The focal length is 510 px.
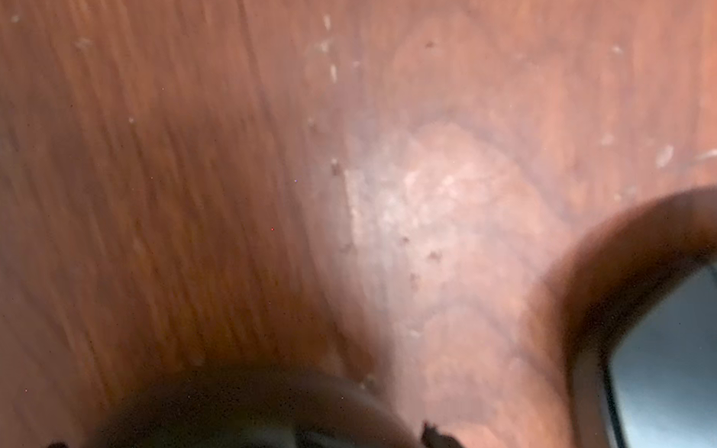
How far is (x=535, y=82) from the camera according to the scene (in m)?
0.099

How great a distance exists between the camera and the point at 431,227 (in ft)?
0.336

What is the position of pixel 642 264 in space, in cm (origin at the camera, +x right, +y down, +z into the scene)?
(5.5, 0.7, 11.9)

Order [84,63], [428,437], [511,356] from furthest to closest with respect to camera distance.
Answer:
[511,356] > [428,437] > [84,63]

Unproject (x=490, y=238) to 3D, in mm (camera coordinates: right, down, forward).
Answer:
(24, 2, 107)

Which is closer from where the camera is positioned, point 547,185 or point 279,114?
point 279,114

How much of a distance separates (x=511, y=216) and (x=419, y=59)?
0.114 feet

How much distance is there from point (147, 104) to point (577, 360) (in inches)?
3.68

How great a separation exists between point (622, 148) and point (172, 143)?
0.084 m

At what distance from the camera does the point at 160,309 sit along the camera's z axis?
91 mm

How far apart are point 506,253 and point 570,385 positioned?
31 millimetres

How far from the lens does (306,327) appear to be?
102mm

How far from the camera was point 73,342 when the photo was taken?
88mm

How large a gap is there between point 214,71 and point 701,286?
0.093 m

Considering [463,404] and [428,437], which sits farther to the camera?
[463,404]

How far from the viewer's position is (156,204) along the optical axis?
0.084 meters

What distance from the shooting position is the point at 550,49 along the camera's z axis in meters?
0.097

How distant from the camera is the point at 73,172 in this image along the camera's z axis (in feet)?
0.256

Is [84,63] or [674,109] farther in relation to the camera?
[674,109]

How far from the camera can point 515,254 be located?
4.34 inches

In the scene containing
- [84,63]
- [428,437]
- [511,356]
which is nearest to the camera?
[84,63]

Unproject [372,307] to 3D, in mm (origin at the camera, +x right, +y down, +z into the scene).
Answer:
(1, 15, 105)

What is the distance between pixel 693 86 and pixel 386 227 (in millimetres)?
63
